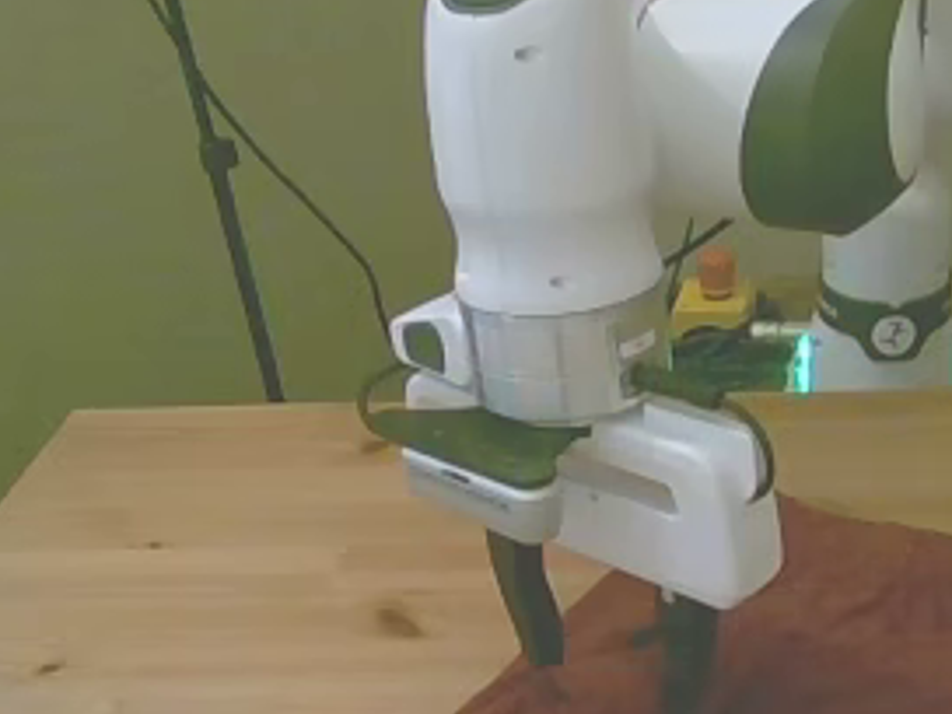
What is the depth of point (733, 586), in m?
0.563
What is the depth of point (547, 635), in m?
0.702
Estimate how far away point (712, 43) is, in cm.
55.7
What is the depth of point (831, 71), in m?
0.534
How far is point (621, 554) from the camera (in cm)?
59.9
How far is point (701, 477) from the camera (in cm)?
54.5
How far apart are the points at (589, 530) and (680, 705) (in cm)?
10.2
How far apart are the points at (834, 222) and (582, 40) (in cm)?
13.3
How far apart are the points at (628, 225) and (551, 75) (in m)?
0.069
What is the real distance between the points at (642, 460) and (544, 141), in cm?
13.3
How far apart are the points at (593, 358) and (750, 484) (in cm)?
8.1
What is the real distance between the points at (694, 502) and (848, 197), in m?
0.138
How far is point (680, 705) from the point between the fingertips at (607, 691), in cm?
5.1
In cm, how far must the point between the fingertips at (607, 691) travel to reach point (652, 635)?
7.7
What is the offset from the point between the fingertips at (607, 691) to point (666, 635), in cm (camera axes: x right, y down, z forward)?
3.0, -3.5, -7.1
